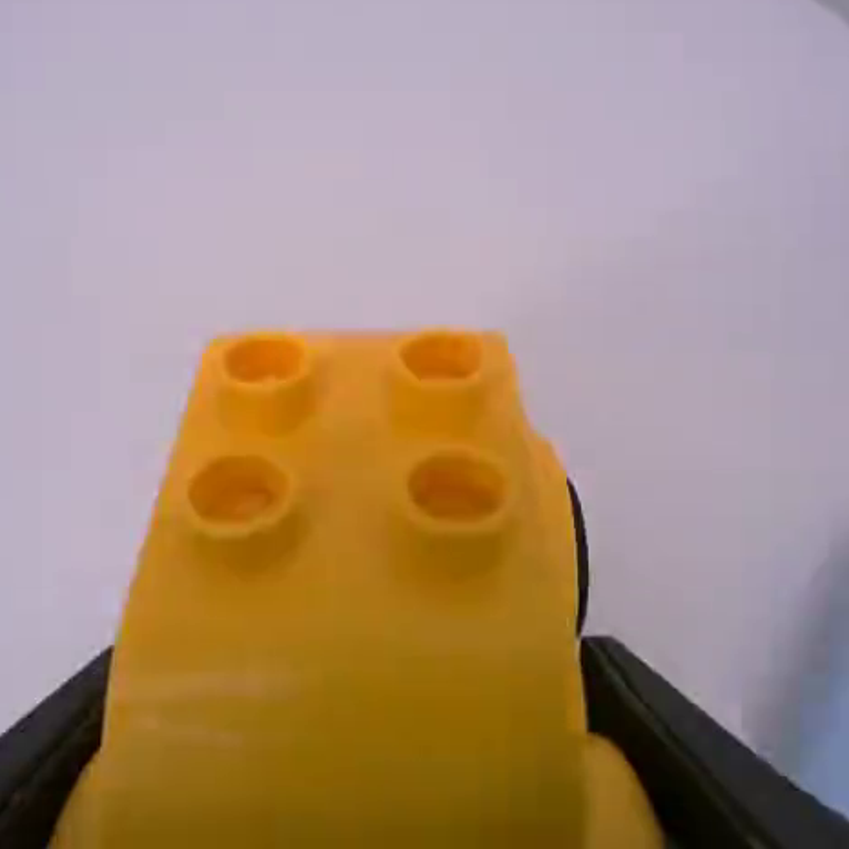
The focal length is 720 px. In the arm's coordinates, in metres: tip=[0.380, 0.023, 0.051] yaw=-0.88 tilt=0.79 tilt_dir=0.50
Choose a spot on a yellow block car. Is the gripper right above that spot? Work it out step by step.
Yellow block car: pixel (347, 596)
Where the gripper would land: (370, 682)
Offset right in the image ≈ -0.009 m
Offset up in the image ≈ 0.008 m
Image right, in the arm's axes = (cos(yaw), sin(yaw)) = (cos(-0.88), sin(-0.88)) = (0.637, -0.771)
Image up, in the arm's axes = (-sin(yaw), cos(yaw)) = (0.771, 0.637)
Move = offset right · image right + offset up · image up = -0.009 · (0.637, -0.771) + 0.008 · (0.771, 0.637) = (0.000, 0.012) m
Target = tip + move = (0.380, 0.023) + (0.000, 0.012) = (0.380, 0.035) m
Length of the move = √(0.000² + 0.012²) = 0.012 m
Lined up (within 0.02 m)? 0.012 < 0.02, so yes
